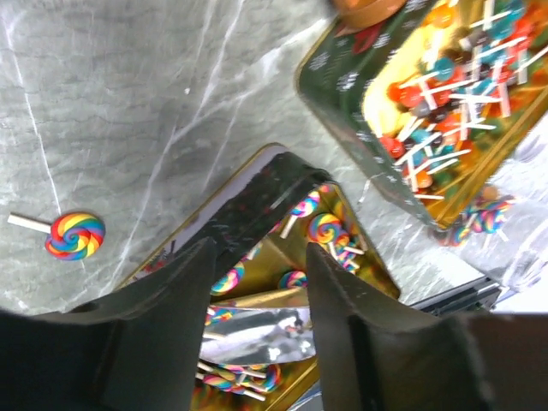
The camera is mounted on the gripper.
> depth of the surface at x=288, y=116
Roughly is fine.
Around 20 centimetres.
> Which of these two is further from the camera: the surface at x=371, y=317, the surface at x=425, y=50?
The surface at x=425, y=50.
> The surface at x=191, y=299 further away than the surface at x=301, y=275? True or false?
False.
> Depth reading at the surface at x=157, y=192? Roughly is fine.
Around 18 centimetres.
